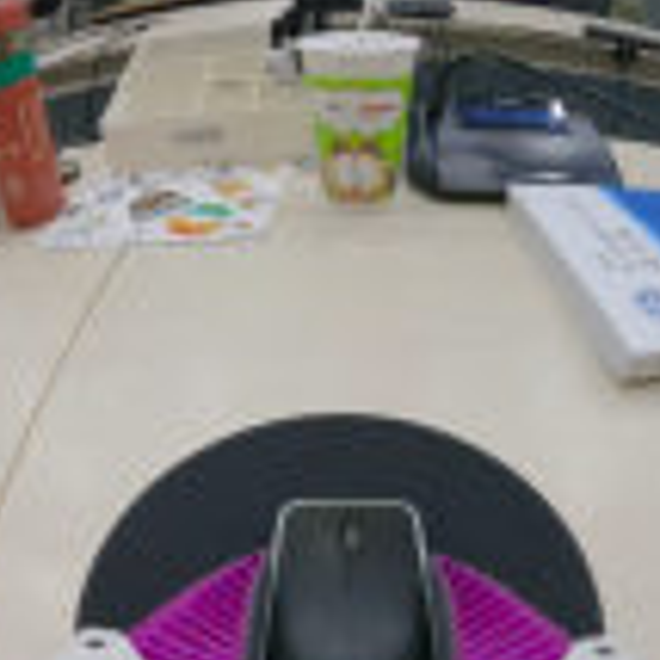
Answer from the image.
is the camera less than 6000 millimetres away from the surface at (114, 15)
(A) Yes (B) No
(A)
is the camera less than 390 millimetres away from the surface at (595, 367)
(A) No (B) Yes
(B)
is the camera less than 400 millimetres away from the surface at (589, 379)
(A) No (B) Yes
(B)
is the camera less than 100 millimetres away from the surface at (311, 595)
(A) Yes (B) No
(B)
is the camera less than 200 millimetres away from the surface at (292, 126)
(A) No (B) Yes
(A)
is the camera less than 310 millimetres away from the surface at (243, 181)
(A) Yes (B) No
(B)
